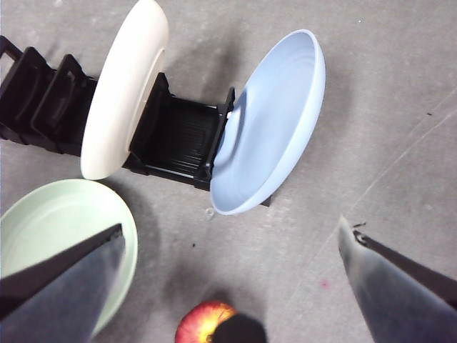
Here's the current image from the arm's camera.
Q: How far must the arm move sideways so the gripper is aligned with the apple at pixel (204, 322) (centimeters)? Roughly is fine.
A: Roughly 3 cm to the left for the apple at pixel (204, 322).
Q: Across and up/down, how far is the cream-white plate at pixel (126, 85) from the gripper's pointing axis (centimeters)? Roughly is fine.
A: In the gripper's frame, pointing the fingers straight at the cream-white plate at pixel (126, 85) calls for a shift of 9 cm to the left and 4 cm up.
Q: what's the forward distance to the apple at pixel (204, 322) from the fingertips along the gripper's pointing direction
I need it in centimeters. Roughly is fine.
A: Estimated 12 cm.
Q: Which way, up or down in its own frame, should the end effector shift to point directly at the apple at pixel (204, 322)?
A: For pointing at the apple at pixel (204, 322), the required vertical shift in the tool frame is down.
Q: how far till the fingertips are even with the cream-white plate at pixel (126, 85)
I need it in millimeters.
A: Close to 161 mm.
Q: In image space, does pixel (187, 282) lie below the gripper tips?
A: Yes.
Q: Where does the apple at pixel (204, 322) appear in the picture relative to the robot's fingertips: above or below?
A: In the picture, the apple at pixel (204, 322) is below the robot's fingertips.
